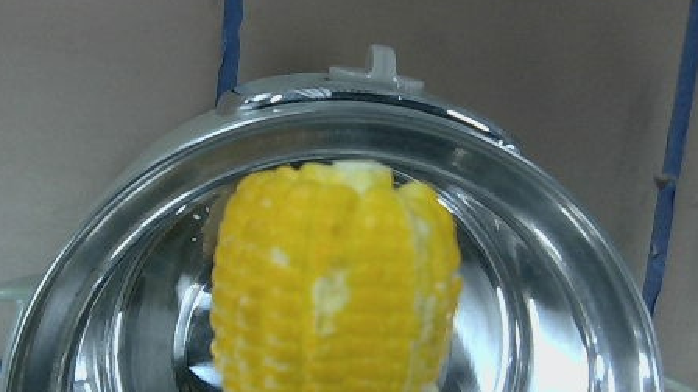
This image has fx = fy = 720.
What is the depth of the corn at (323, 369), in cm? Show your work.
Actual size ≈ 4.8 cm
Opposite edges: (218, 369), (438, 369)
Size in pixels = 438 - 218 = 220 px
Depth = focal length · actual size / size in pixels = 720 · 4.8 / 220 = 15.7 cm
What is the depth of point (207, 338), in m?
0.344
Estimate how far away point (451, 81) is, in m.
0.376
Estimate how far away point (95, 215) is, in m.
0.249
